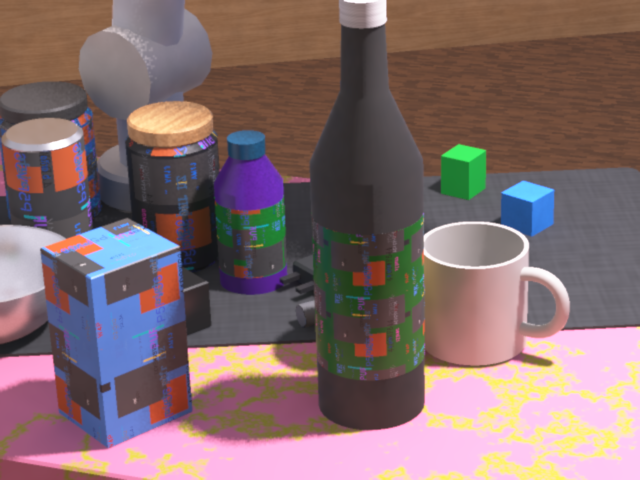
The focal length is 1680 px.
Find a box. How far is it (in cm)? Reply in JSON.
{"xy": [117, 330], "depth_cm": 112.6}
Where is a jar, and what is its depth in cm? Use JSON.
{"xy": [175, 177], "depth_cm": 134.6}
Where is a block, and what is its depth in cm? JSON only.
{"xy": [463, 172], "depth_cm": 149.6}
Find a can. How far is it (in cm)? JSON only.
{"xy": [47, 176], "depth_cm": 134.0}
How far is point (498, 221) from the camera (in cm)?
146.2
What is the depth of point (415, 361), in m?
1.16
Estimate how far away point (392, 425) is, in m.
1.17
